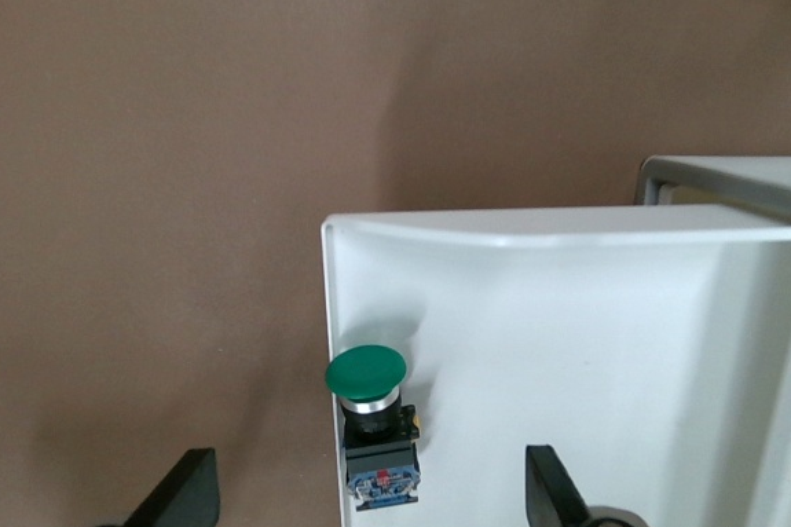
### Am I right that the green-capped button at x=365, y=372 is wider than 0.02m? True or false?
True.

### the depth at the green-capped button at x=365, y=372?
0.241m.

